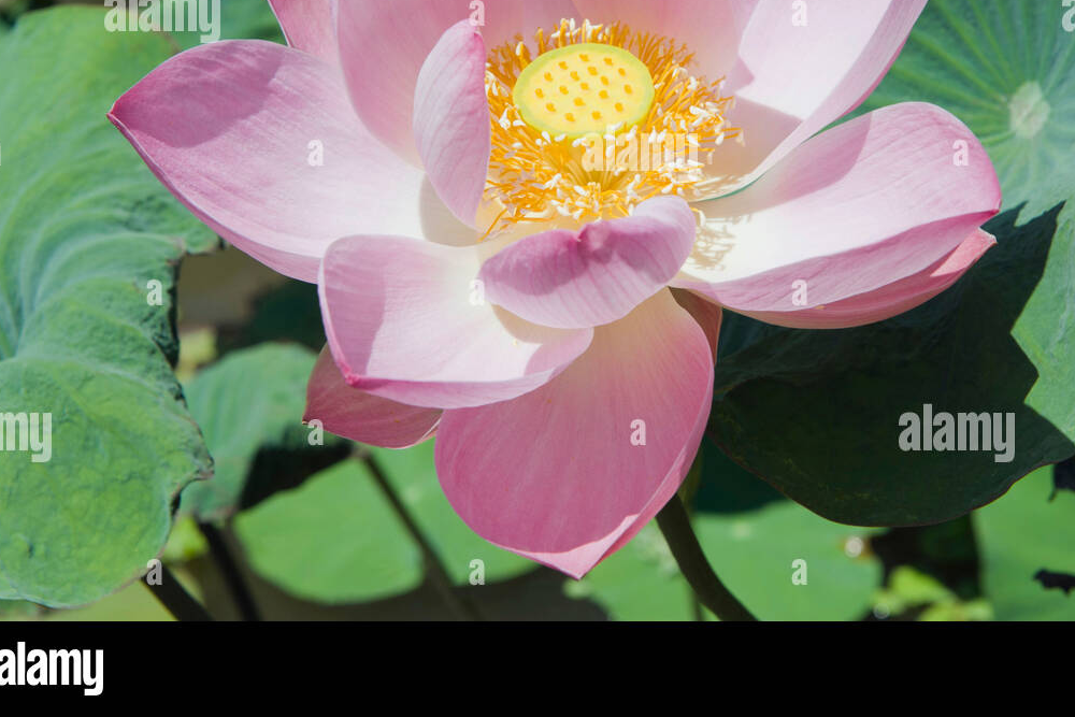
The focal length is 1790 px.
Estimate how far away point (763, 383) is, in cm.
38.5
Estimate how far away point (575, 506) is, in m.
0.355
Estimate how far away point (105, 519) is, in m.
0.383
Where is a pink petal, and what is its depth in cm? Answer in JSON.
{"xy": [272, 153], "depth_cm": 37.9}
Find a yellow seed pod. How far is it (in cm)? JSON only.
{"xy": [584, 90], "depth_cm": 39.6}
